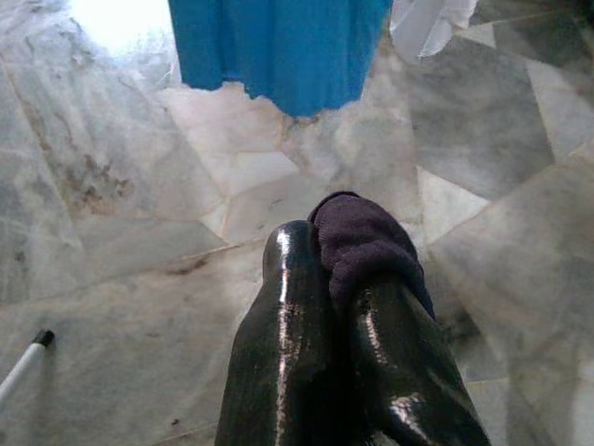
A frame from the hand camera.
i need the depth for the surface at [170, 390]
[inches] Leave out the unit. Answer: 26.5
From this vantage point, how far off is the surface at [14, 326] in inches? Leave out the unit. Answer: 28.9
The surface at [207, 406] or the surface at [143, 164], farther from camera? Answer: surface at [143, 164]
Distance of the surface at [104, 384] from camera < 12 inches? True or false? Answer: false
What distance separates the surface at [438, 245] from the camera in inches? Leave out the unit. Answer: 30.4
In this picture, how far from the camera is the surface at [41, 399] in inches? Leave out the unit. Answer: 26.6
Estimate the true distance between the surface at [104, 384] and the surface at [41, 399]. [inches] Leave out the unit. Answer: 4.3
